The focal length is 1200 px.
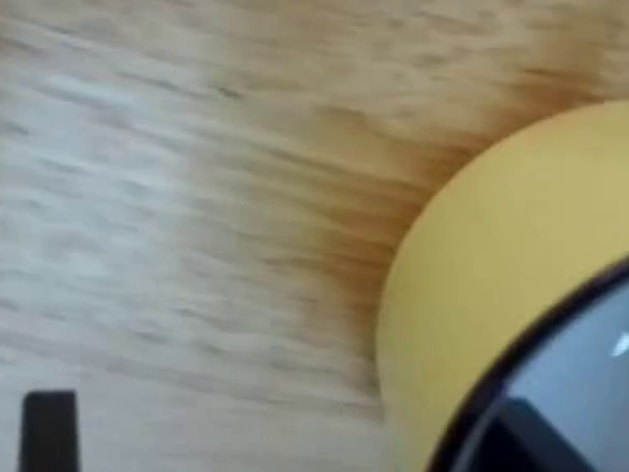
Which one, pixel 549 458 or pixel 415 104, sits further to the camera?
pixel 415 104

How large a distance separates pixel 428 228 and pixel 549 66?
1.38 inches

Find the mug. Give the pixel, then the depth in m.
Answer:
(520, 235), 0.186 m

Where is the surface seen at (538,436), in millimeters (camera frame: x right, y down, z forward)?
(27, 25, 156)

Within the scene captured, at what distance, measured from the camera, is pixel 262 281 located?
0.224 m

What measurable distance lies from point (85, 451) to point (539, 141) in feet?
0.326

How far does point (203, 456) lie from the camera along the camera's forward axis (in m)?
0.237

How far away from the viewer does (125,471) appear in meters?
0.233

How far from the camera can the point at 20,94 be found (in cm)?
19.5

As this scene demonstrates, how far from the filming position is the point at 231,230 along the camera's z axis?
8.58 inches

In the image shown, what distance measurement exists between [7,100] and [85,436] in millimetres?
69

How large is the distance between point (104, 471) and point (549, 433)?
10.4cm

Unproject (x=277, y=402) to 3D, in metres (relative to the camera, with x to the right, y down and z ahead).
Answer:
(-0.007, 0.032, 0.237)

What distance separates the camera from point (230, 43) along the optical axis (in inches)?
8.03

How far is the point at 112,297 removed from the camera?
21.6 centimetres

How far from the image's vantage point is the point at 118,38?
0.198m
